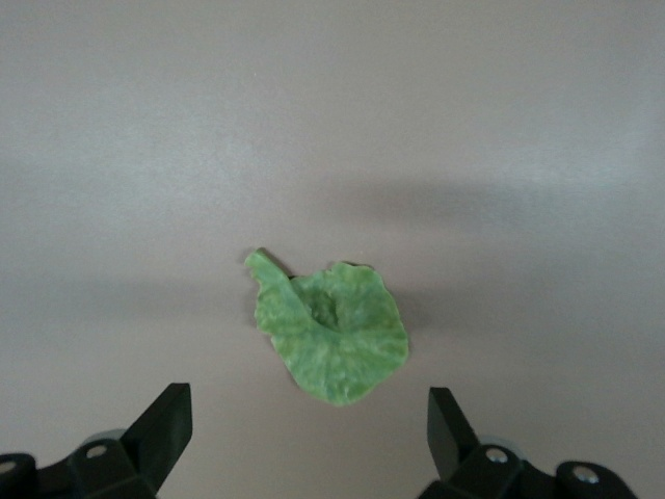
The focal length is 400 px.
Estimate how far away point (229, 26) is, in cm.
28.6
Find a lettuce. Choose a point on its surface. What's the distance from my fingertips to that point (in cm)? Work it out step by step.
Where the fingertips would meet: pixel (310, 406), depth ≈ 16.4 cm
Lettuce: pixel (330, 321), depth ≈ 32.6 cm
Forward = object depth - fingertip depth = 32.6 - 16.4 = 16.2 cm
Right of the fingertips ≈ 0.6 cm
Down from the fingertips ≈ -0.8 cm
Total distance = √(forward² + right² + down²) = √(16.2² + 0.6² + (-0.8)²) = 16.2 cm
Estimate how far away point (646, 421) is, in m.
0.356
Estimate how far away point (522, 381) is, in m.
0.344
